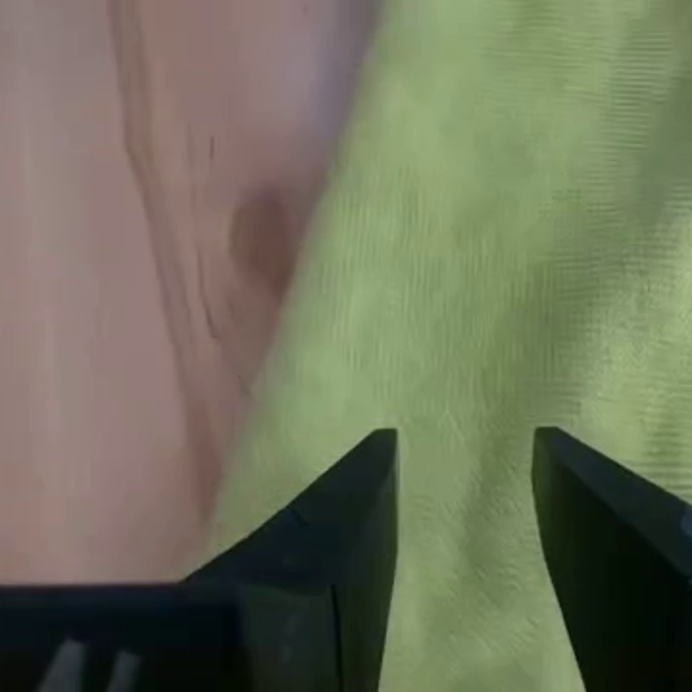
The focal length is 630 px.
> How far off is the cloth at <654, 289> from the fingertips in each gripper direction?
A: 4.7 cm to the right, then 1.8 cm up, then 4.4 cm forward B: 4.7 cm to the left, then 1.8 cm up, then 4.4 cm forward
A: 4.7 cm to the right, then 1.8 cm up, then 4.4 cm forward
